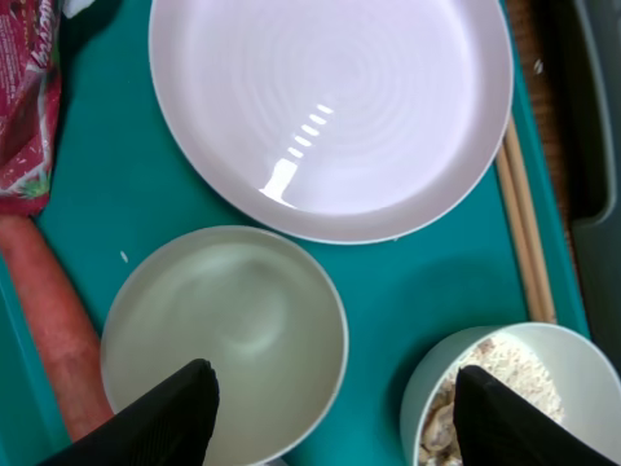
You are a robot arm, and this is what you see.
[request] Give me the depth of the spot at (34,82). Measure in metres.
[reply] Roughly 0.18 m.
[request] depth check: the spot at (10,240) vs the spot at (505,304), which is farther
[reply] The spot at (505,304).
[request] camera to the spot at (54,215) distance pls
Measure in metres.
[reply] Roughly 0.21 m.
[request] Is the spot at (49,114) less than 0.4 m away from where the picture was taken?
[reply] Yes.
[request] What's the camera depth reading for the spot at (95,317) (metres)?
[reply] Roughly 0.21 m.
